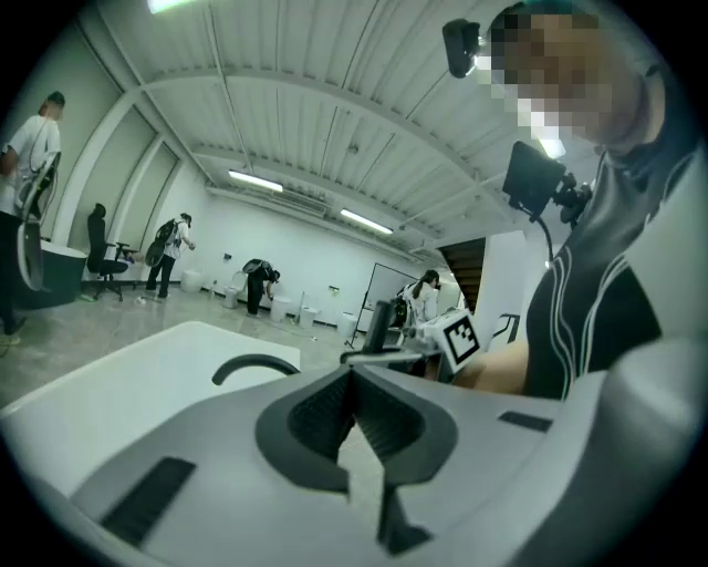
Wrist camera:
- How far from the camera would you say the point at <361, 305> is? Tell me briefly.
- That's 4.30 m.
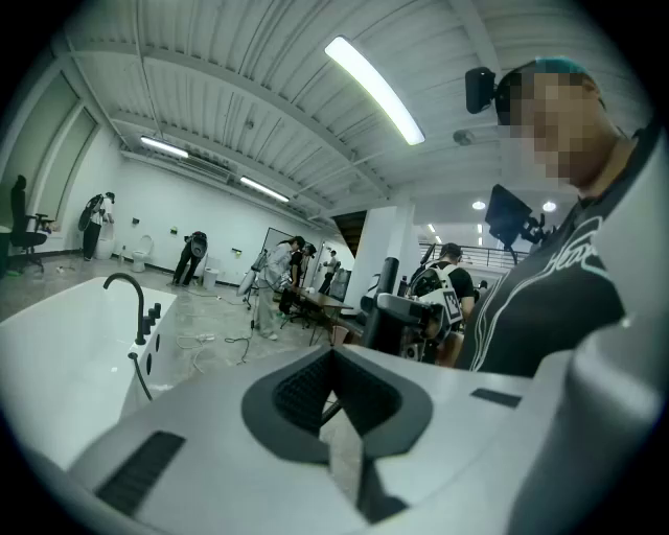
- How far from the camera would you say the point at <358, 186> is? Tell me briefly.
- That's 2.70 m.
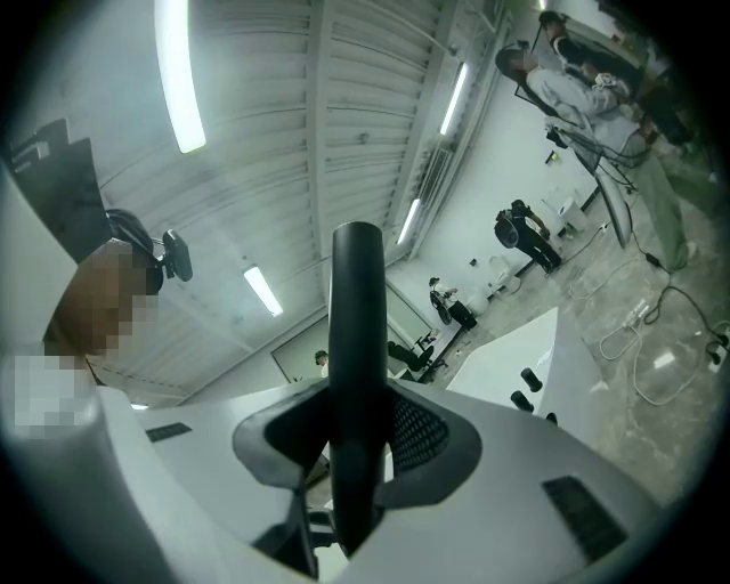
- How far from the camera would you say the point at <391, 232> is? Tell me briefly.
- That's 3.23 m.
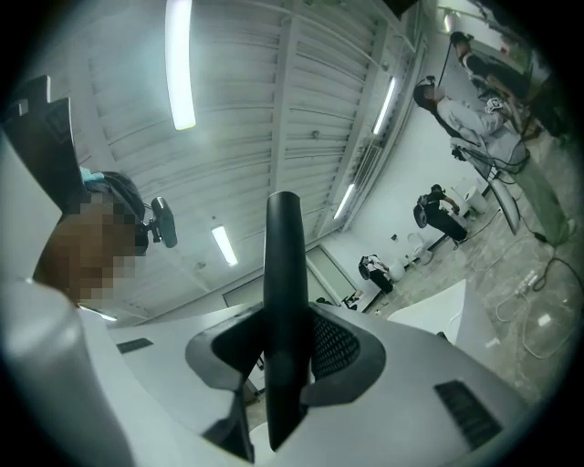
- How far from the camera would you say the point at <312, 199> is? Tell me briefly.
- That's 2.97 m.
